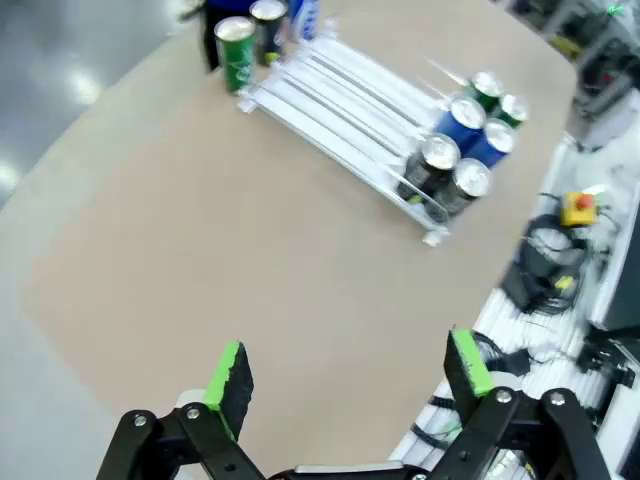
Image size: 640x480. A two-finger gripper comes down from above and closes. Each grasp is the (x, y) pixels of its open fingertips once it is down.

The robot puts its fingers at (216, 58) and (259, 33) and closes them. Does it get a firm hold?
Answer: Yes

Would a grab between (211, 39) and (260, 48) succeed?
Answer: Yes

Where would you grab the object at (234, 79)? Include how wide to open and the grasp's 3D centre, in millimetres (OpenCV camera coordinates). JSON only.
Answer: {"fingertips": [[210, 46], [261, 40]], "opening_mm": 76, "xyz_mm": [-122, -296, 465]}

